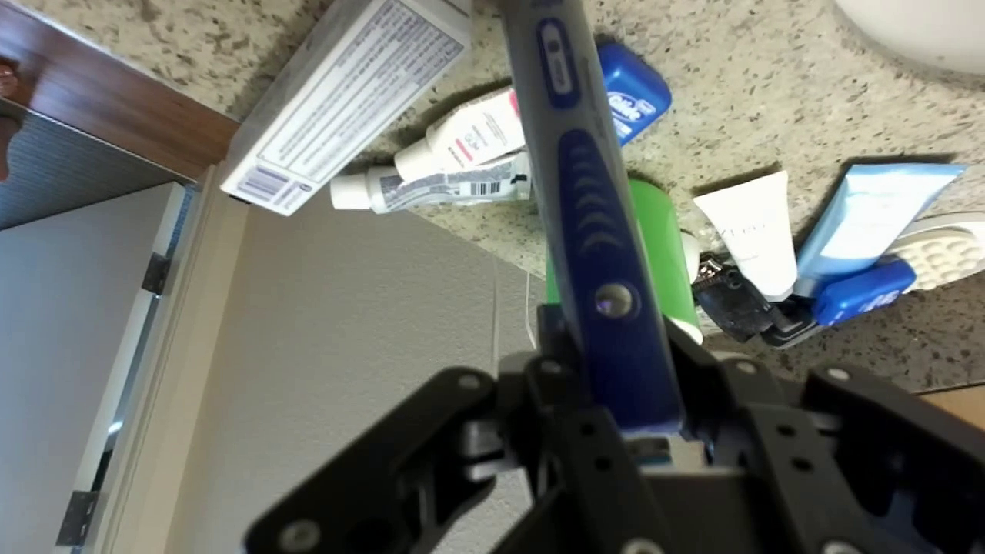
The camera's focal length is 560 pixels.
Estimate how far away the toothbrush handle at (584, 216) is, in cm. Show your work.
Physical span ≈ 2.3 cm
Endpoints: (544, 226), (631, 205)
Span in pixels = √((631 − 544)² + (226 − 205)²) = 89 px
Depth = focal length × physical span / span in pixels = 560 × 2.3 / 89 = 14.5 cm
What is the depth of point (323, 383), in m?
1.031
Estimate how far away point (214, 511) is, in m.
1.181
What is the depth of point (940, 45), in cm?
22.8
